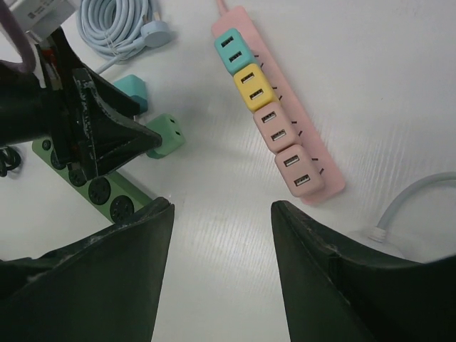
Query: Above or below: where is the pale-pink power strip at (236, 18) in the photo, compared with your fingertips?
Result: above
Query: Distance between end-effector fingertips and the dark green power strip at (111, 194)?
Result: 24.7 centimetres
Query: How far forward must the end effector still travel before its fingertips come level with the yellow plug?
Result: 12.9 centimetres
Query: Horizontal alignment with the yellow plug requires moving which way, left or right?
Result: right
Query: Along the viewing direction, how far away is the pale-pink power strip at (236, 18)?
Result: 30.7 centimetres
